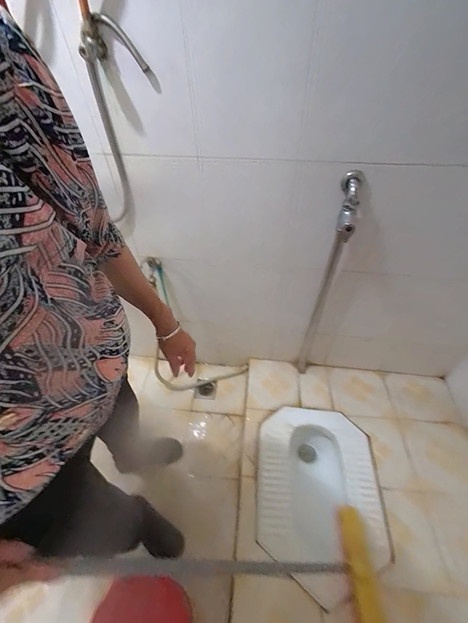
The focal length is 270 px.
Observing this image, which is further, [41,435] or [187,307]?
[187,307]

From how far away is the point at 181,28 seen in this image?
496 millimetres

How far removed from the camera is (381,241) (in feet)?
2.591

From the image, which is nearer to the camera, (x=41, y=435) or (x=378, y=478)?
(x=41, y=435)

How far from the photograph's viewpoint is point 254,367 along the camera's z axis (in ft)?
4.334

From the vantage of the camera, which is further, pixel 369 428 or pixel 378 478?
pixel 369 428

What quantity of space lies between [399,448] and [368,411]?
0.175m

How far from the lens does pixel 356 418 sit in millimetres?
1213

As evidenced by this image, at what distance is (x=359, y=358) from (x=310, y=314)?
0.450 m

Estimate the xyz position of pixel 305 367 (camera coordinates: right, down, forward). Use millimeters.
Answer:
(349, 275, 1336)

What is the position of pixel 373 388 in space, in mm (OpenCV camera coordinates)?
(682, 377, 1332)

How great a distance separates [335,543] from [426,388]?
2.888ft

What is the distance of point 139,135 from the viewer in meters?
0.641

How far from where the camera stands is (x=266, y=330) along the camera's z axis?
4.106ft

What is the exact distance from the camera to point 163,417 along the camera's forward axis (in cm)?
126.4

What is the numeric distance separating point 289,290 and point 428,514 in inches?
37.69

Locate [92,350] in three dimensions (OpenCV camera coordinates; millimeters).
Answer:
(-118, 32, 231)

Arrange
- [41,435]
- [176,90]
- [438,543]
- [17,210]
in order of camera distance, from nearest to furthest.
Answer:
1. [17,210]
2. [41,435]
3. [176,90]
4. [438,543]

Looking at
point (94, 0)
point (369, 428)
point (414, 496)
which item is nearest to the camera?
point (94, 0)

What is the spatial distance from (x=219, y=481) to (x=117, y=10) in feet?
4.487

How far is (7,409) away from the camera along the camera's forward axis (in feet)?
0.573

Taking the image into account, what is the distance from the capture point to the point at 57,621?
2.725 feet

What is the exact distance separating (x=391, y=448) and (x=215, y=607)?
2.754 feet
